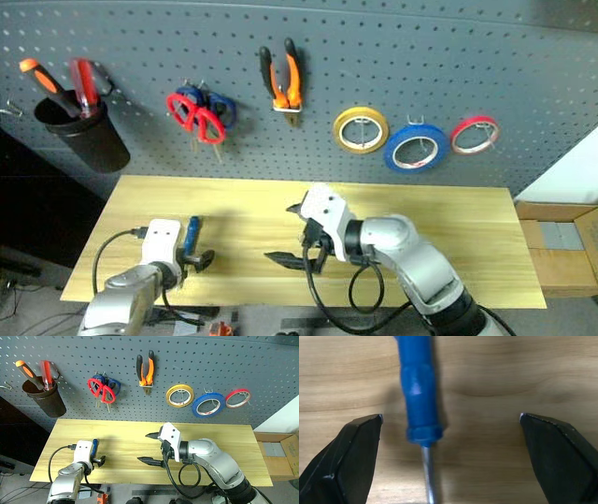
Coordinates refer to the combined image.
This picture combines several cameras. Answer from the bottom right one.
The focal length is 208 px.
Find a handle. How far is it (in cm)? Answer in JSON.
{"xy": [416, 376], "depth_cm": 10.4}
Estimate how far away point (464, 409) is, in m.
0.113
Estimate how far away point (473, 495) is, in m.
0.104
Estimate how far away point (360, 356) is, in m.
0.125
